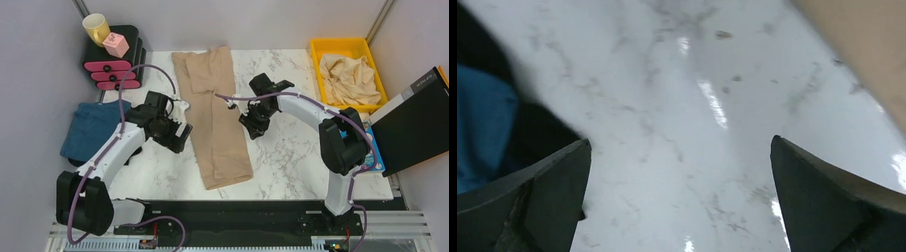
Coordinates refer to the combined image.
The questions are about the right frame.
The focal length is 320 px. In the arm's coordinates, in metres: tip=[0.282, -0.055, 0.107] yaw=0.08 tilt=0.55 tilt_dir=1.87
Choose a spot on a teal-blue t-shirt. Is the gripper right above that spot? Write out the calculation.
Teal-blue t-shirt: pixel (457, 130)
Spot straight below the gripper: (697, 88)
Offset right in the image ≈ -0.175 m
Offset up in the image ≈ -0.026 m
Image right, in the arm's axes = (cos(yaw), sin(yaw)) = (cos(0.08), sin(0.08)) = (0.997, 0.080)
Image up, in the arm's axes = (-sin(yaw), cos(yaw)) = (-0.080, 0.997)
Move = offset right * image right + offset up * image up = -0.175 * (0.997, 0.080) + (-0.026) * (-0.080, 0.997) = (-0.172, -0.040) m
Goal = tip + move = (0.282, -0.055) + (-0.172, -0.040) = (0.110, -0.095) m
Distance to move = sqrt((-0.172)^2 + (-0.040)^2) = 0.177 m
Lined up (within 0.02 m)? 0.177 >= 0.02, so no
